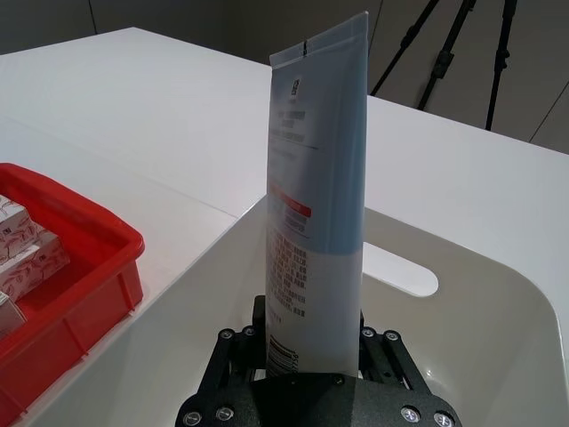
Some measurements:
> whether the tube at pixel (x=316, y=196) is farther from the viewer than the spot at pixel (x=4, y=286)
Nope
